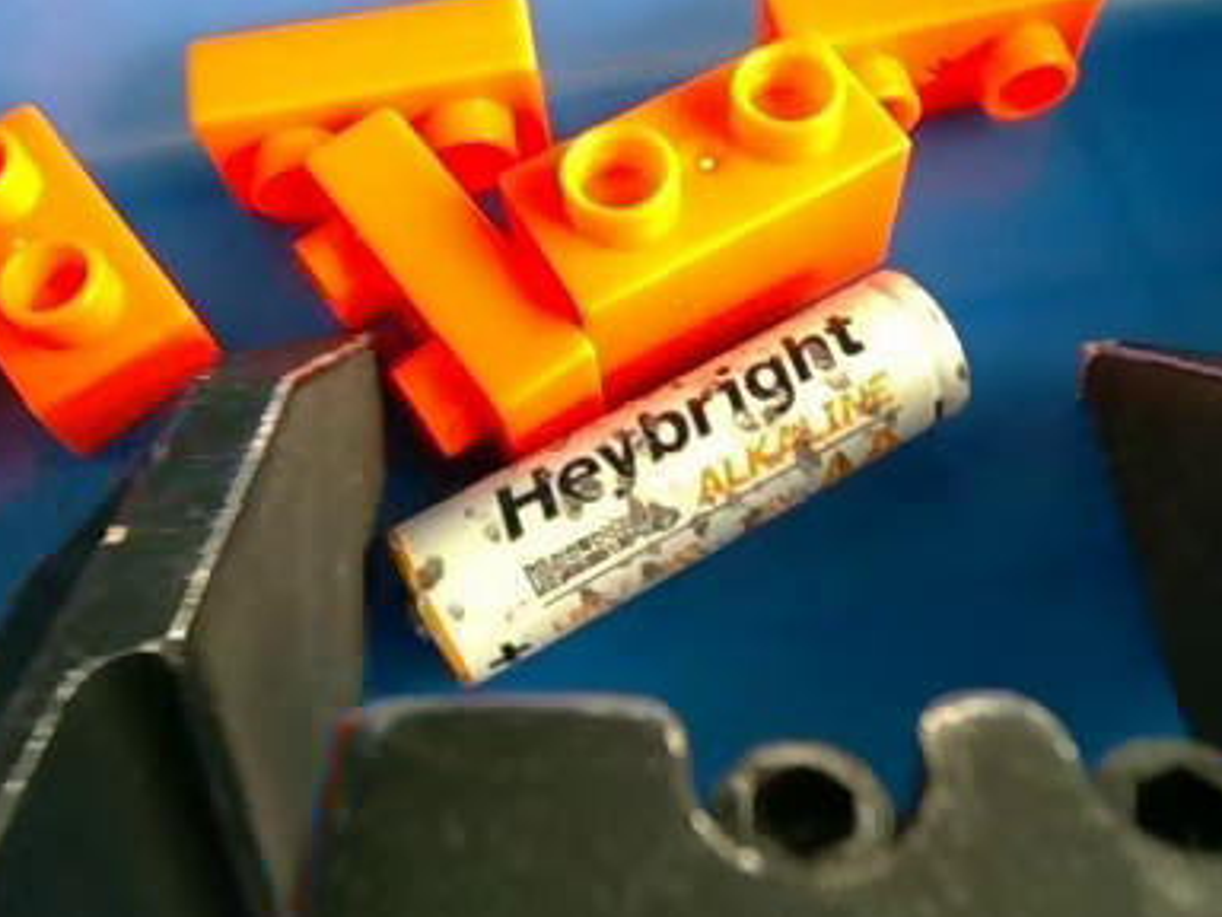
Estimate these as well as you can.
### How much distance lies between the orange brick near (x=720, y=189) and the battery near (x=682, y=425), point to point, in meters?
0.020

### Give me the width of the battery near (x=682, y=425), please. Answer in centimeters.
1.4

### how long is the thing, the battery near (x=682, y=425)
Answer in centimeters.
5.1

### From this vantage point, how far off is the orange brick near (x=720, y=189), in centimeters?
10.2

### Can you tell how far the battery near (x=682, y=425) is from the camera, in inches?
4.1

